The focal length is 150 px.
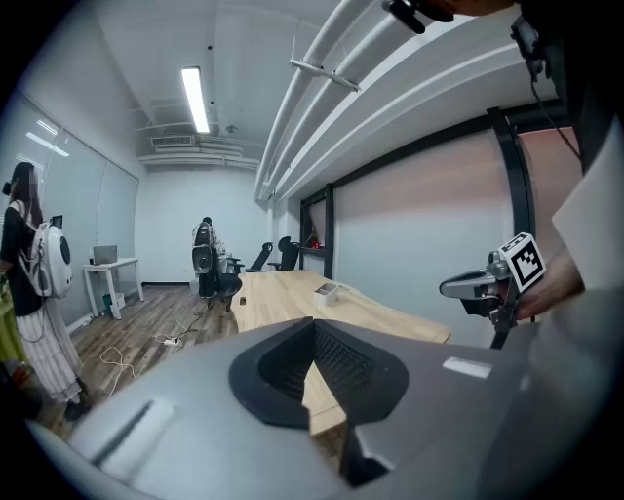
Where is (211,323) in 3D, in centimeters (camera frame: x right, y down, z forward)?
(-133.9, 103.9, 162.7)

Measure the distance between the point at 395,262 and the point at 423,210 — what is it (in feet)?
1.50

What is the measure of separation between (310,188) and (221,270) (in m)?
2.29

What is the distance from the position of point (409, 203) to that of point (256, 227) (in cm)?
326.2

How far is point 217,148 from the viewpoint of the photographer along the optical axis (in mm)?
2564

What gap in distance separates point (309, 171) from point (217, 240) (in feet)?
7.77

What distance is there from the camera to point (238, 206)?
327.1 centimetres

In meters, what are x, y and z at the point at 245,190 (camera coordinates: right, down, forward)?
(-1.610, -1.376, 3.326)

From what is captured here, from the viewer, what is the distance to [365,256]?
141.8 centimetres

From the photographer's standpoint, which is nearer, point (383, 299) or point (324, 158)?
point (383, 299)

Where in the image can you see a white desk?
(110, 278)

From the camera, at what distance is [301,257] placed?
2819 mm

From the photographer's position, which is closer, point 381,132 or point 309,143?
point 381,132

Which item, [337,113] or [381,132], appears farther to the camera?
[337,113]

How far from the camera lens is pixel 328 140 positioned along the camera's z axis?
1206 millimetres

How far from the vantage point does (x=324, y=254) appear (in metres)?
2.07

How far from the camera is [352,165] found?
4.331ft

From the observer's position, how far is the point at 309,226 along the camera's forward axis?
2.74m
